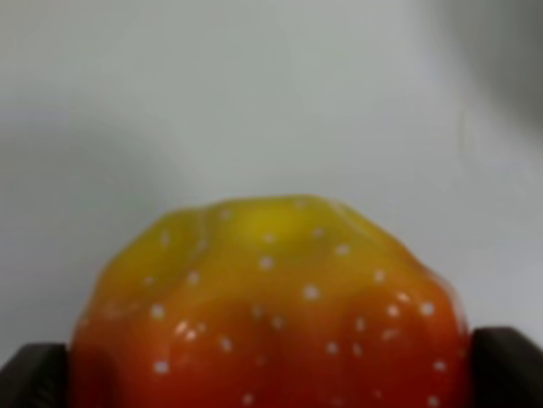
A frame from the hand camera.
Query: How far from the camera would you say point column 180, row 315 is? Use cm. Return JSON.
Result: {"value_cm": 10.3}
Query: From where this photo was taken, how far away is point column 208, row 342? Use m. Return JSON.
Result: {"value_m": 0.101}
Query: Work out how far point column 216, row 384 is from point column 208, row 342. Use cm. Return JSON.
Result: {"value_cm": 0.5}
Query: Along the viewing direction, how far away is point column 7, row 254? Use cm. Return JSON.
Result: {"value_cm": 19.7}
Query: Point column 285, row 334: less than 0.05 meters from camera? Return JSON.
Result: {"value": false}
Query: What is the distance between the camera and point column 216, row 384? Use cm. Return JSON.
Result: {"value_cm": 9.9}
